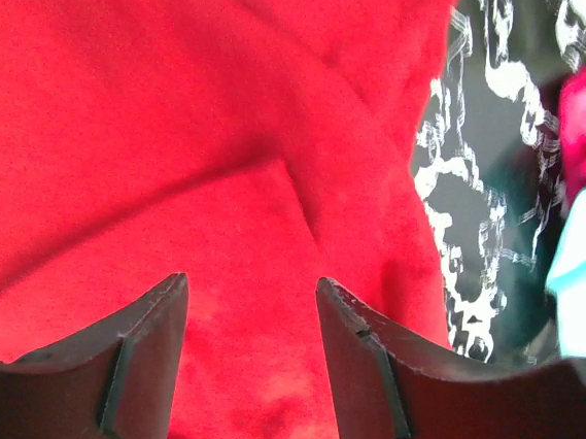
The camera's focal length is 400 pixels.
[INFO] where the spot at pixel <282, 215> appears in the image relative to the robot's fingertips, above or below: Above
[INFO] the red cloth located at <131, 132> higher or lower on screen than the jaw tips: Higher
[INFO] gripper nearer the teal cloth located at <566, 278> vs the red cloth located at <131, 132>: The red cloth
